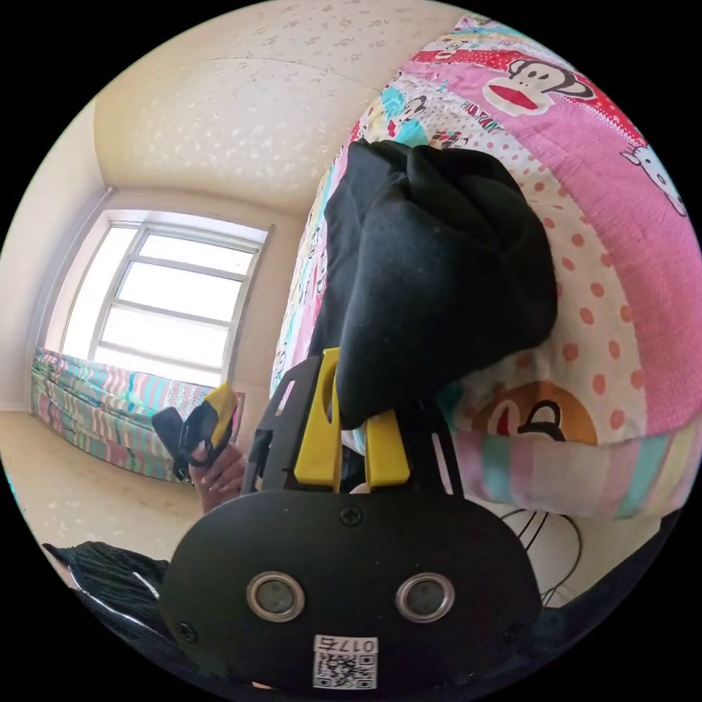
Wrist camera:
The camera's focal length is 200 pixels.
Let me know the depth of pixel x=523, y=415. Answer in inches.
approximately 2.7 inches
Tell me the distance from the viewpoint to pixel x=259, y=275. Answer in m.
approximately 1.322 metres
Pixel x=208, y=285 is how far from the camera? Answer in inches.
approximately 52.3 inches
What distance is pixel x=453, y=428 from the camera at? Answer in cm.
approximately 10.6 centimetres
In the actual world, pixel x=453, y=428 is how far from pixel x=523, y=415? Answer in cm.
approximately 4.3 centimetres
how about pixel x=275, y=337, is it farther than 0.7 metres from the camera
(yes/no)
yes
